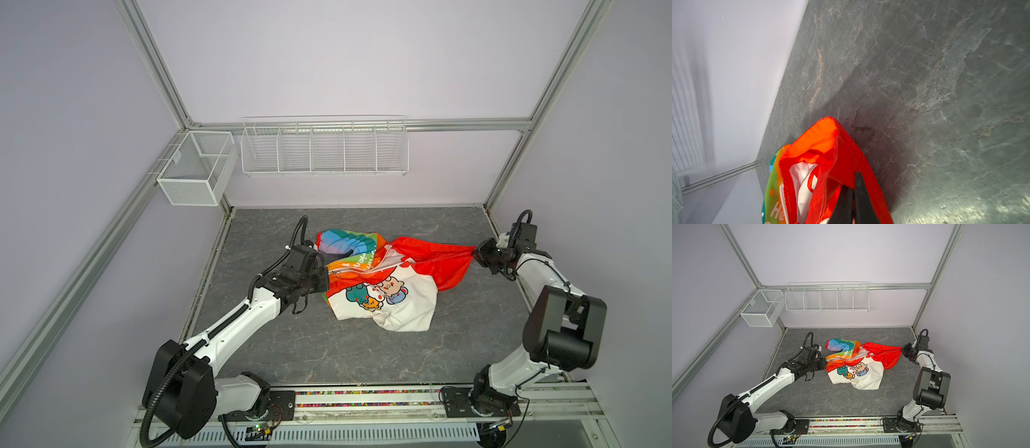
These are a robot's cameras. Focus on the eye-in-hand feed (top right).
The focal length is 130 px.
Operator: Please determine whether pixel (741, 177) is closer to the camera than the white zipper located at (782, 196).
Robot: No
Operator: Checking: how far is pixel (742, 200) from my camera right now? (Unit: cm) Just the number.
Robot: 73
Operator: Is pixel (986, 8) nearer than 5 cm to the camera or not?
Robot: No
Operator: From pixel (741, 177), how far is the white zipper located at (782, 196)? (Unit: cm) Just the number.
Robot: 76
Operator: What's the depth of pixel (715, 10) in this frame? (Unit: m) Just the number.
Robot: 0.25
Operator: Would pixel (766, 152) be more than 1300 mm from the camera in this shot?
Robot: No
